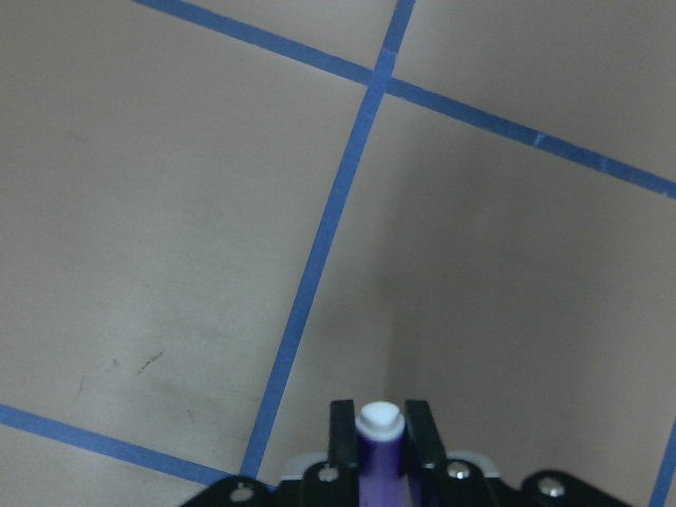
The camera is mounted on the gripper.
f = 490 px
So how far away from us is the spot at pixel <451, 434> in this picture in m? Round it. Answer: Approx. 0.28 m.
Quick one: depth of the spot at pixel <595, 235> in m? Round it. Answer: Approx. 0.29 m.
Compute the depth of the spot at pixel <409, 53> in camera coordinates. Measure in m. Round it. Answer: Approx. 0.29 m.
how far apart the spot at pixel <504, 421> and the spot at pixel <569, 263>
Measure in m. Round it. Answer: Approx. 0.10 m.
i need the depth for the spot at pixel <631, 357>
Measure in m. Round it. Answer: Approx. 0.29 m.
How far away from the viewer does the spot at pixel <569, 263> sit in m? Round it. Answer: Approx. 0.29 m.
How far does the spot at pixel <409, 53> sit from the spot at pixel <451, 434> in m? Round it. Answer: Approx. 0.22 m.
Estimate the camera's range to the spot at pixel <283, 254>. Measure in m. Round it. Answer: Approx. 0.28 m.
